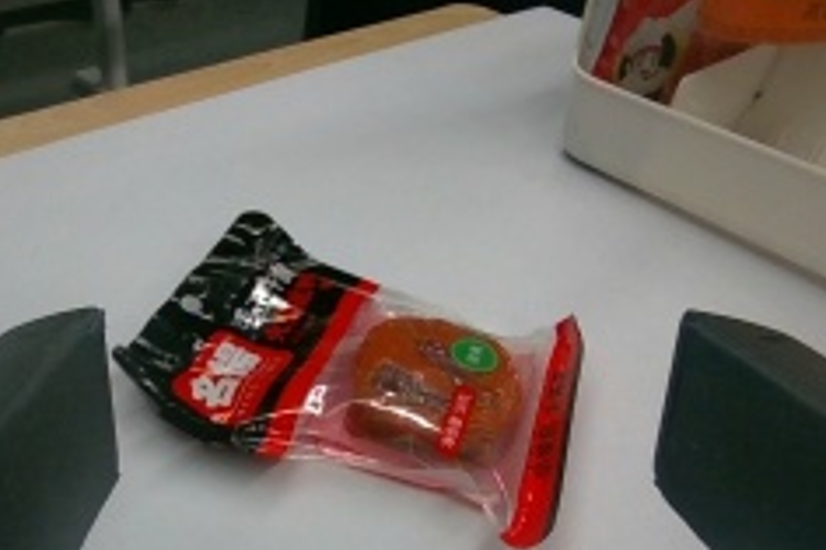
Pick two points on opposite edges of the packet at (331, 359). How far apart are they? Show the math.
Physical size ≈ 14.9 cm
Opposite edges: (166, 302), (563, 439)
Size in the image = √((563 − 166)² + (439 − 302)²) = 420 px
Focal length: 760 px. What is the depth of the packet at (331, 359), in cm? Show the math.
Distance from the camera = focal length × physical size ÷ size in the image = 760 × 14.9 ÷ 420 = 27.0 cm
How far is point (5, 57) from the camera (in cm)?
194.6
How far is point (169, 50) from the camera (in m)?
2.060
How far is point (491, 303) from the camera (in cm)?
32.8
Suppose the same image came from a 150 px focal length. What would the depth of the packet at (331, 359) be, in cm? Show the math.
Distance from the camera = focal length × physical size ÷ size in the image = 150 × 14.9 ÷ 420 = 5.3 cm
